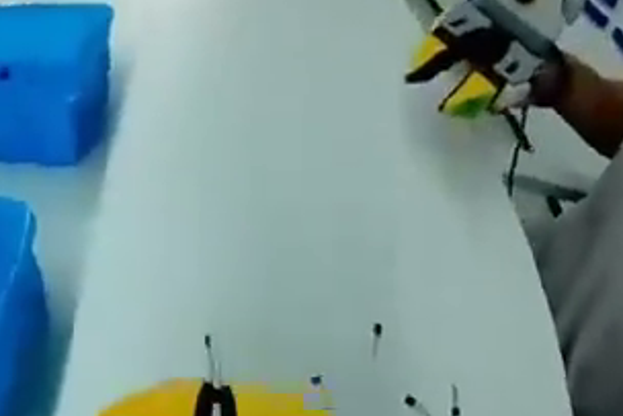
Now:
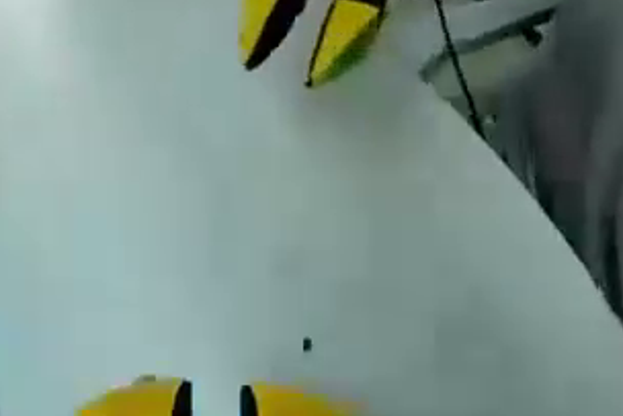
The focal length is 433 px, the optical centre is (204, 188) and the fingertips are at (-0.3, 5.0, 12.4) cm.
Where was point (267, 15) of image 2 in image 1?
[431, 56]
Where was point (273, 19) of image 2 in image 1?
[433, 61]
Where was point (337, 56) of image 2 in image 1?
[462, 97]
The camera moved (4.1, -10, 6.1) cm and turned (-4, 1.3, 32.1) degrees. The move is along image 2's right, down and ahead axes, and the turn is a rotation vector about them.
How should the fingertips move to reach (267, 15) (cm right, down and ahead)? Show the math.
Same point in image 1: (431, 56)
Lens distortion: too large to triangulate
Depth by eye ≈ 20.3 cm
Right of the camera ≈ 3.2 cm
Down from the camera ≈ -8.7 cm
From the fingertips = (right, down, depth) − fingertips = (3.2, -8.7, 20.3) − (-0.3, 5.0, 12.4) = (3.5, -13.7, 7.9) cm
Is that point where the fingertips would close? no
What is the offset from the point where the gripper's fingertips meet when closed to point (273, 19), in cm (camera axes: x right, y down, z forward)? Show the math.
Same point in image 1: (433, 61)
Lens distortion: too large to triangulate
Depth by eye ≈ 20.7 cm
Right of the camera ≈ 3.5 cm
Down from the camera ≈ -8.7 cm
From the fingertips = (right, down, depth) − fingertips = (3.5, -8.7, 20.7) − (-0.3, 5.0, 12.4) = (3.8, -13.7, 8.3) cm
Is that point where the fingertips would close? no
